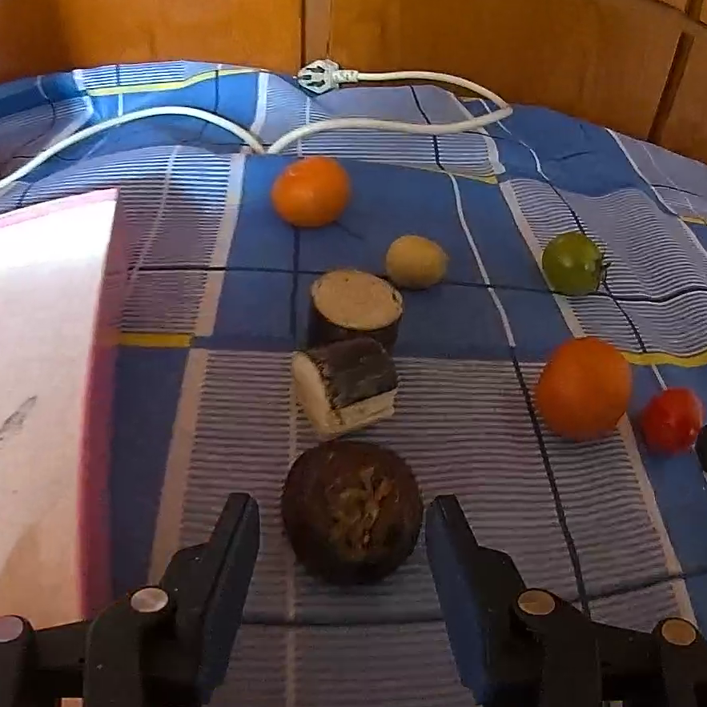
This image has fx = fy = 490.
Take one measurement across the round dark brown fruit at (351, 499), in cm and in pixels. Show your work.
True size ≈ 4.2 cm
Edge pixels: (347, 439), (357, 583)
Size in the image = √((357 − 347)² + (583 − 439)²) = 144 px
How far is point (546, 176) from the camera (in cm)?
31.1
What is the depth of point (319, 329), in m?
0.18
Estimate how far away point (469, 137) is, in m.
0.31
